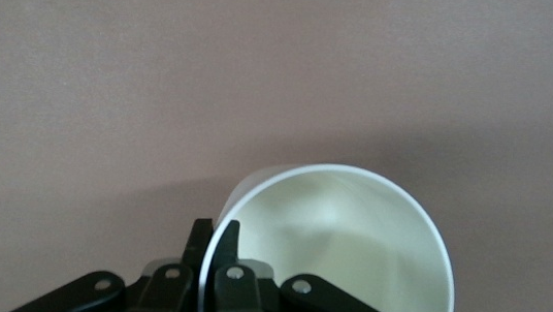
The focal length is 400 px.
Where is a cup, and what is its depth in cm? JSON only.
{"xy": [337, 223], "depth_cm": 19.5}
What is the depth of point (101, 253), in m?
0.253
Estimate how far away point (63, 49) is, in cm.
25.4
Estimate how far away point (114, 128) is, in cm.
25.4
